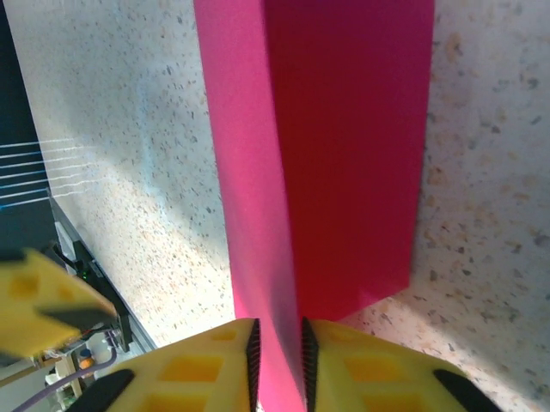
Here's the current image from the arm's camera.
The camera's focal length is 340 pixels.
Depth of the spot at pixel x=91, y=59 from the viewer? Report lengths in meters. 0.260 metres
Distance from camera: which is greater, the spot at pixel x=21, y=267 or the spot at pixel x=473, y=216? the spot at pixel x=21, y=267
Along the viewing direction, how far away is the spot at pixel x=163, y=105? Report lengths in meters. 0.186 metres
distance camera the spot at pixel x=399, y=99
Report lengths in meters. 0.080 metres
Is the spot at pixel x=113, y=371 further back in the scene than the spot at pixel x=107, y=214? (yes/no) no
Determine the distance from the spot at pixel x=399, y=99 to the spot at pixel x=473, y=216. Report lengths in meters. 0.033 metres
Give me the direct distance from the spot at pixel x=91, y=59 to the spot at pixel x=113, y=371. Report lengths in meters. 0.271 metres
